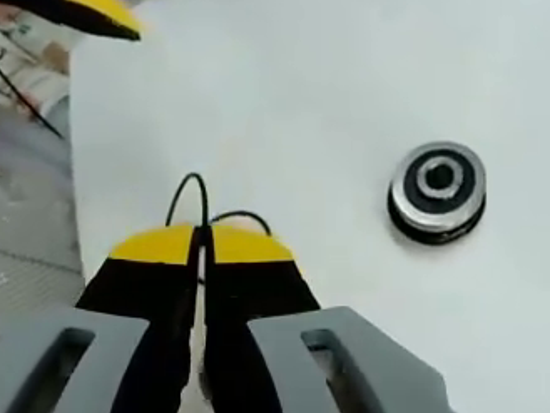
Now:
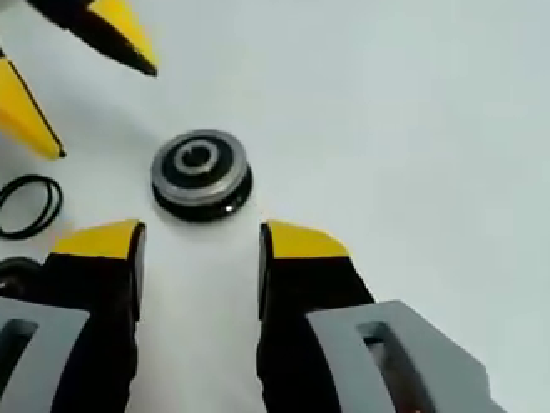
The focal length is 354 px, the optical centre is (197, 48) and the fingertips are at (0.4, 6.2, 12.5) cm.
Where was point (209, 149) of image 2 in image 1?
[453, 168]
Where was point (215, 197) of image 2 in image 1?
[456, 222]
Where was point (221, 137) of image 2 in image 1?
[462, 153]
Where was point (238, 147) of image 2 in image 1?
[478, 165]
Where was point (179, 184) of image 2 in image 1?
[420, 206]
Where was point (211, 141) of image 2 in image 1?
[452, 157]
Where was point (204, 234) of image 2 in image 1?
[436, 256]
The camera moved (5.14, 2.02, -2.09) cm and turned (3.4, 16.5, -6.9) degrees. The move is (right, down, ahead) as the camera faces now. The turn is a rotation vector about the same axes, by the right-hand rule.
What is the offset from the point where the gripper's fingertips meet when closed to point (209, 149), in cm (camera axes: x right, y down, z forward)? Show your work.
Match in image 1: (453, 168)
Lens distortion: too large to triangulate
Estimated depth ≈ 14.8 cm
Right of the camera = (x - centre x) · depth / focal length = (209 - 197) · 14.8 / 354 = 0.5 cm
Down from the camera = (y - centre y) · depth / focal length = (149 - 48) · 14.8 / 354 = 4.2 cm
Offset = (right, down, depth) - fingertips = (0.5, 4.2, 14.8) - (0.4, 6.2, 12.5) = (0.1, -2.0, 2.3) cm
Between the fingers? no
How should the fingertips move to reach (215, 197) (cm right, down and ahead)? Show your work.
Match in image 1: (456, 222)
Lens distortion: too large to triangulate
Estimated depth ≈ 13.2 cm
Right of the camera ≈ 0.8 cm
Down from the camera ≈ 5.9 cm
Offset = (right, down, depth) - fingertips = (0.8, 5.9, 13.2) - (0.4, 6.2, 12.5) = (0.4, -0.3, 0.7) cm
Between the fingers? maybe
